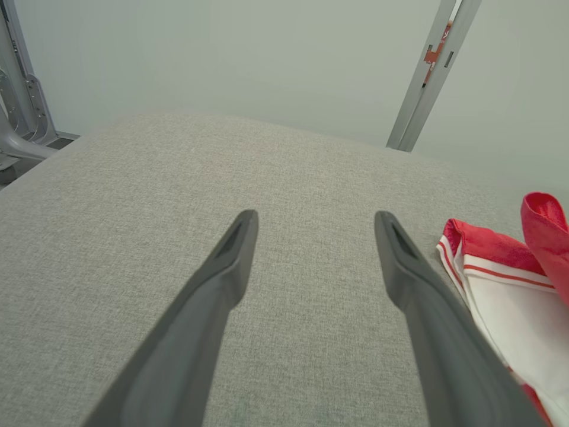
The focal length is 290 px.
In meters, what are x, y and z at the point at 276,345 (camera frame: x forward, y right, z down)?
(0.200, -0.005, 0.090)

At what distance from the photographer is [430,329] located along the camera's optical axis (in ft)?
0.21

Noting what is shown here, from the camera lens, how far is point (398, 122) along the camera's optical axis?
0.72m

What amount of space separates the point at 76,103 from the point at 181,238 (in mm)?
819

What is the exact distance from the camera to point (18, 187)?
0.30 metres

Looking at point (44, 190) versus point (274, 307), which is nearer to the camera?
point (274, 307)

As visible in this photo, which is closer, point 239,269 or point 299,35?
point 239,269

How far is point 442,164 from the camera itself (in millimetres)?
446

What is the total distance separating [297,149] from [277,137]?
45mm

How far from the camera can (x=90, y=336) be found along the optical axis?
192mm

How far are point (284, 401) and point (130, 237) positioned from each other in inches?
6.98

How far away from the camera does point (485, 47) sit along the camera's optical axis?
1.913ft

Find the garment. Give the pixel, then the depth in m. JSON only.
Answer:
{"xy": [521, 309], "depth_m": 0.233}

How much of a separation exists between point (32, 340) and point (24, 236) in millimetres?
101

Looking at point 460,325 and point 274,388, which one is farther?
point 274,388

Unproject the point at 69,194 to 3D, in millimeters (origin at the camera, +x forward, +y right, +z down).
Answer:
(286, -206, -18)

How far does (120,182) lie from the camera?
30.5cm

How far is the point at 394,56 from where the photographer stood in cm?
62.5
